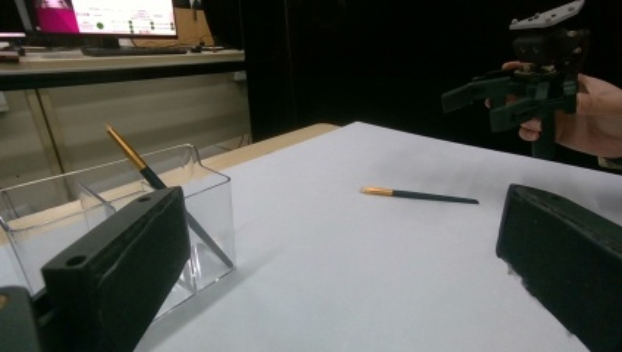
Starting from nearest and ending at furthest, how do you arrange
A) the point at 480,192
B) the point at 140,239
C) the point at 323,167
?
the point at 140,239 < the point at 480,192 < the point at 323,167

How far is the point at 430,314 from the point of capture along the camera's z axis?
0.24m

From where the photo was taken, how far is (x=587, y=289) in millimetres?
62

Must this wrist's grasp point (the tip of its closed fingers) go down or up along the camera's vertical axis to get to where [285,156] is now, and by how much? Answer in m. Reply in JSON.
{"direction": "up", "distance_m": 0.041}

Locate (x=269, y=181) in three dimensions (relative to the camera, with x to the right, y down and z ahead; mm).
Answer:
(-59, 7, 446)

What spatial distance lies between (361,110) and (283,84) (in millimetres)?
443

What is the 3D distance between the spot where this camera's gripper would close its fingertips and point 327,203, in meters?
0.28

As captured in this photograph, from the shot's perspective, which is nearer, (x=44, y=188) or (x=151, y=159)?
(x=44, y=188)

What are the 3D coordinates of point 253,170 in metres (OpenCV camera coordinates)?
(-0.087, -0.008, 0.476)

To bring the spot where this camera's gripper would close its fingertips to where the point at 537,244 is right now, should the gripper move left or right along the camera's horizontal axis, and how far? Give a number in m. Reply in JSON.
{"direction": "right", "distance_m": 0.043}

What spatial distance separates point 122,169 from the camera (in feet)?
0.76

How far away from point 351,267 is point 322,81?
55.30 inches

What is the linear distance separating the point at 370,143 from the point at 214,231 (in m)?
0.42

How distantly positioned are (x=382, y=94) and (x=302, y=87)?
483mm

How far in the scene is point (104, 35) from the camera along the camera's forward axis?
1.52 m

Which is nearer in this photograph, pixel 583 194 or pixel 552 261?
pixel 552 261

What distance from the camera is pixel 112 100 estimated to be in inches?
54.34

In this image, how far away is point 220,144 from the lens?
6.493ft

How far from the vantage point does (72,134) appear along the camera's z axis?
4.217 feet

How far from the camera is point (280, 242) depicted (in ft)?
1.04

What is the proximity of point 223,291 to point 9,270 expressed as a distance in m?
0.18

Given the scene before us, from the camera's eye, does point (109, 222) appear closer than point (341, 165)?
Yes

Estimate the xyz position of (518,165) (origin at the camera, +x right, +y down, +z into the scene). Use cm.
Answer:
(34.3, -1.8, 52.4)

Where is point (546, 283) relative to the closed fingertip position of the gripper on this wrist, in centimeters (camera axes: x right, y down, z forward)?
(4.4, 1.7, -4.2)

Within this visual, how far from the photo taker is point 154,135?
159.3 cm

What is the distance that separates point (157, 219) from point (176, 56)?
5.660 ft

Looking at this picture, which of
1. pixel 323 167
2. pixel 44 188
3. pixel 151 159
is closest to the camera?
pixel 44 188
